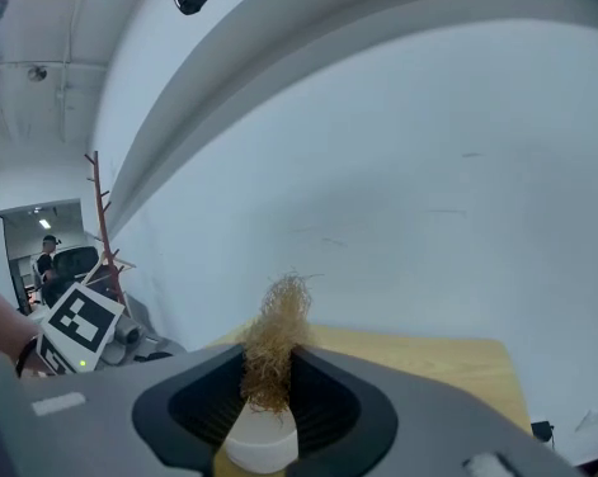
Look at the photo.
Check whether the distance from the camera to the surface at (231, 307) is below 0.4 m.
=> No
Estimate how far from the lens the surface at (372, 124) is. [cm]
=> 33 cm
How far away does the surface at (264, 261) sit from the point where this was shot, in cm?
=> 51 cm
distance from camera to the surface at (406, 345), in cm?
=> 31 cm
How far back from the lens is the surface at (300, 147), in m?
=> 0.41 m
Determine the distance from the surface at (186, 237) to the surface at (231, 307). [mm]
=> 354 mm
